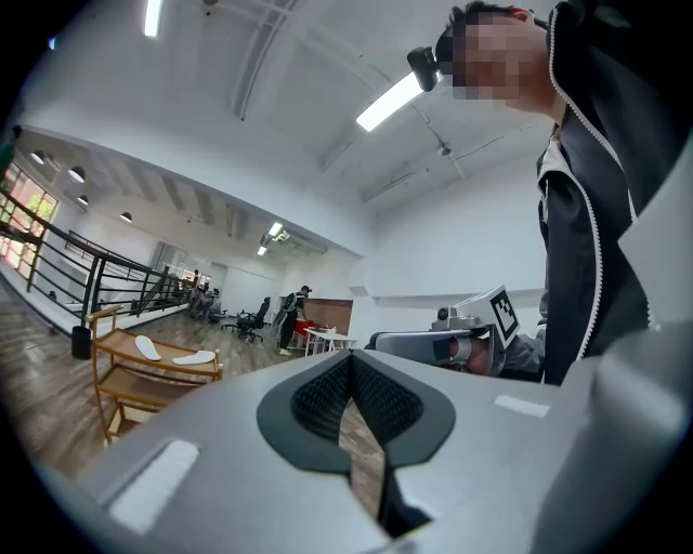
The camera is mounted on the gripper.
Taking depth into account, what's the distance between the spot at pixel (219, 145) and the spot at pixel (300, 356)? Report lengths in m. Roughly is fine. 4.0
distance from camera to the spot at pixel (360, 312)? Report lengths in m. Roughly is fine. 2.7
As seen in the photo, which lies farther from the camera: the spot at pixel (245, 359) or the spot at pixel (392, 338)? spot at pixel (245, 359)
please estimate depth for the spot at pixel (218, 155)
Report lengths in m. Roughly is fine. 1.5
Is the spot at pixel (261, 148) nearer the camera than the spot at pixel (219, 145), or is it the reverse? spot at pixel (219, 145)
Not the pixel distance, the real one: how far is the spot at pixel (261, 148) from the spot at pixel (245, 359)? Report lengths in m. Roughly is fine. 3.3
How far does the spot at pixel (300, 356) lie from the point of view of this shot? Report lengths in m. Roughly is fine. 3.3
